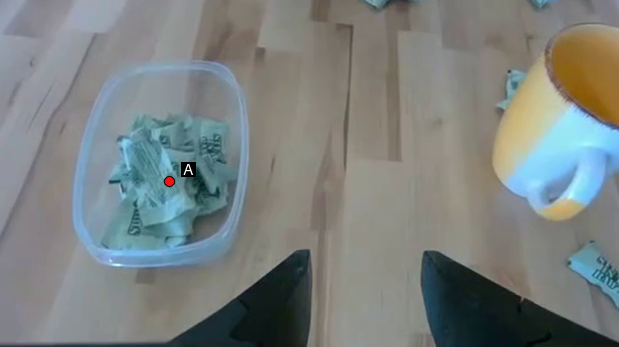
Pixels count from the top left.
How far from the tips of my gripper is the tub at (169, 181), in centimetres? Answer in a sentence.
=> The gap is 16.4 centimetres.
